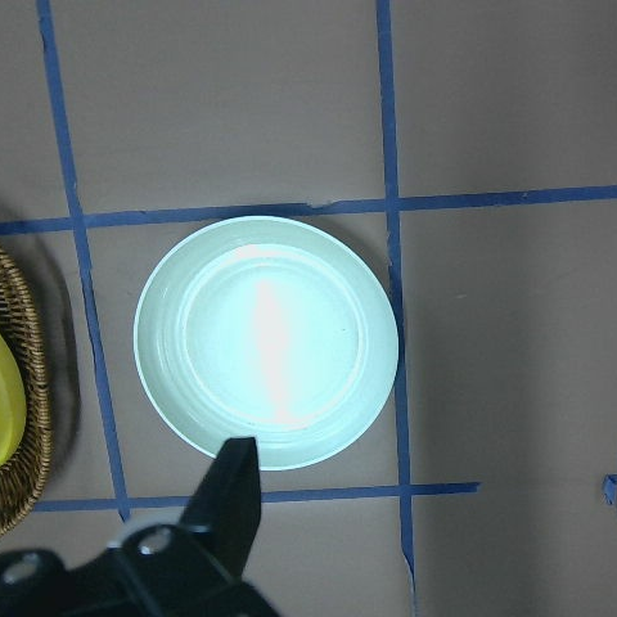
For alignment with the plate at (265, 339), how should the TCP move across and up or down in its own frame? Left 0.119 metres and down 0.051 metres.
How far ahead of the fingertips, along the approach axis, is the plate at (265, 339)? Approximately 0.303 metres.
